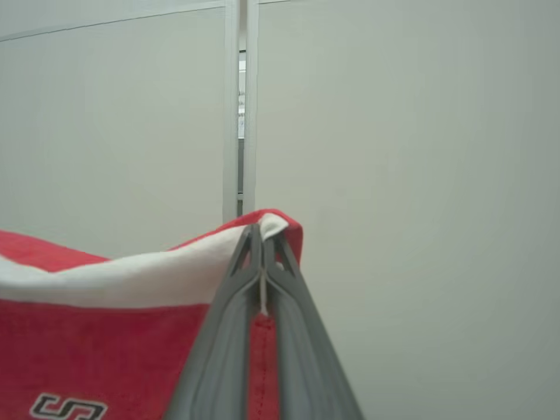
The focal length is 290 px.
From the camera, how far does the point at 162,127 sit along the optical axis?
29.15 inches

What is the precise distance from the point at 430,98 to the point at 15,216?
118.1cm

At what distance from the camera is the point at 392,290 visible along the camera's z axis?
68.9cm

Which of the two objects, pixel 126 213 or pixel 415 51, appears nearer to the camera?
pixel 415 51

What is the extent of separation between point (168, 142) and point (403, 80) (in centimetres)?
59.0

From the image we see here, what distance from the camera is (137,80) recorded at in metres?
0.739

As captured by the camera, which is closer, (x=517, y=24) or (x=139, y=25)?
(x=517, y=24)

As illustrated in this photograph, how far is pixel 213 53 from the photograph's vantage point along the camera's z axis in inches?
28.21

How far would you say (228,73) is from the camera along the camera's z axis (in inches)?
28.02

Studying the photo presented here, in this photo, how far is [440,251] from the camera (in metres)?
0.674

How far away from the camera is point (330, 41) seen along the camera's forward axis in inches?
26.89

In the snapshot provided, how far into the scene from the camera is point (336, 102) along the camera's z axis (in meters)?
0.689

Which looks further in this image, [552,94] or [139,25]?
[139,25]

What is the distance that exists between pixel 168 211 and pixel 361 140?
0.520m

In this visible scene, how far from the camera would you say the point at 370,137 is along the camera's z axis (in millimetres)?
684

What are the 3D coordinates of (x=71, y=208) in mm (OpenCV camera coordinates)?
(-606, -4, 778)

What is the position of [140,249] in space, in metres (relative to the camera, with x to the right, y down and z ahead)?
(-0.388, 0.112, 0.768)

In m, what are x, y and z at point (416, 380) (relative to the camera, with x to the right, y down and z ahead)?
(0.309, 0.388, 0.679)

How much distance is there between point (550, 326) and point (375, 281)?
37.1cm

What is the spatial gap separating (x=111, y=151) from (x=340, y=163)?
616 millimetres

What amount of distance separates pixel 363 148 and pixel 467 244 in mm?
309
